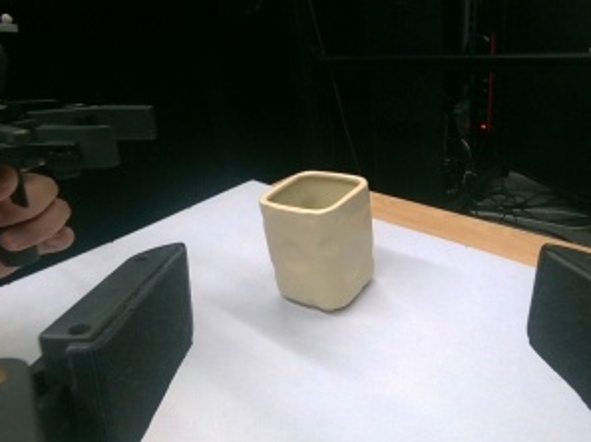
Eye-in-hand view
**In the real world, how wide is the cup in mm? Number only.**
93

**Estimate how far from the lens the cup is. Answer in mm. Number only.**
363

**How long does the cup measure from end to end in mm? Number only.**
136

